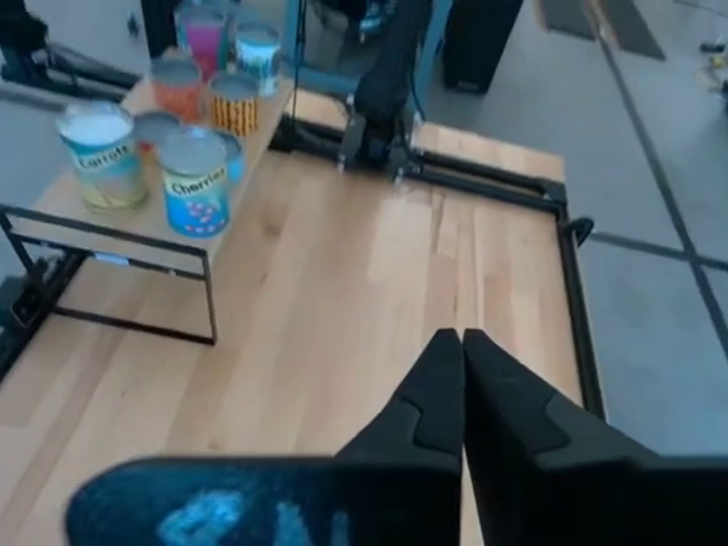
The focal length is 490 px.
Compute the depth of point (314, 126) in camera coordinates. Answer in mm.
Estimated at 929 millimetres.
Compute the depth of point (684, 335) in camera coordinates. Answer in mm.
Estimated at 1939 millimetres.
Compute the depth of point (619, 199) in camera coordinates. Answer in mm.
Estimated at 2436 millimetres.
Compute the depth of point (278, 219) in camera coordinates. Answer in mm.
Estimated at 801 millimetres.
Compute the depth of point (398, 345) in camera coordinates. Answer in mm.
Estimated at 691 millimetres.
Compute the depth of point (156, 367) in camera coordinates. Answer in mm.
Estimated at 618 millimetres.
